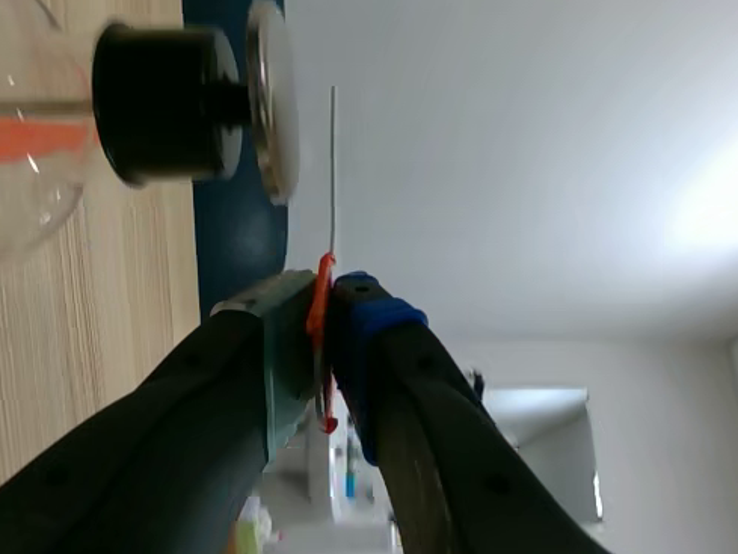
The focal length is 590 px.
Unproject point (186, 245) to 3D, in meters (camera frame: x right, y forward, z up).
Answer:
(-0.161, 0.525, 0.028)

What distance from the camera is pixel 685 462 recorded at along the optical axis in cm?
249.4

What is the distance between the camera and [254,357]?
0.315 ft

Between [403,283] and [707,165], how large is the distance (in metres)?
1.038

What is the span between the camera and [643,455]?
2.517 metres

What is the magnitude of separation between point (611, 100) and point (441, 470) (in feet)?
4.678

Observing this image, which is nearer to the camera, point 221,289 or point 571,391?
point 221,289

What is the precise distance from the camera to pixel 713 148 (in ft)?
4.770

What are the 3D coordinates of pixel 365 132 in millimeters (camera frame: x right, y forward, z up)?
(-7, 1411, 346)

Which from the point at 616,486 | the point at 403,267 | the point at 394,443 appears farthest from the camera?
the point at 616,486

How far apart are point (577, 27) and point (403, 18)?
34.6 cm

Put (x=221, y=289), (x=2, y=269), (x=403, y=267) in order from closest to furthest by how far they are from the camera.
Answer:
(x=2, y=269), (x=221, y=289), (x=403, y=267)

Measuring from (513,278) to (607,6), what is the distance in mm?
1127

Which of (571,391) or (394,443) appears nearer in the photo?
(394,443)

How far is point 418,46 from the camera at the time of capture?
3.919 feet

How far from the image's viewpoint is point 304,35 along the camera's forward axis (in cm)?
117.0

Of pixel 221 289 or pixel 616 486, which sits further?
pixel 616 486

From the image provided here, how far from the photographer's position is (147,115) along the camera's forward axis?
0.130 meters

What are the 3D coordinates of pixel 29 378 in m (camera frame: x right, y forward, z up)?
(-0.169, 0.295, -0.050)

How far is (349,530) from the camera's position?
7.377 ft

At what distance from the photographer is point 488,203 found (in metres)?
1.678

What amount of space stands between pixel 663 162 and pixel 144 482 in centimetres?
166.9

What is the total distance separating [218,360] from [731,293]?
2539 mm
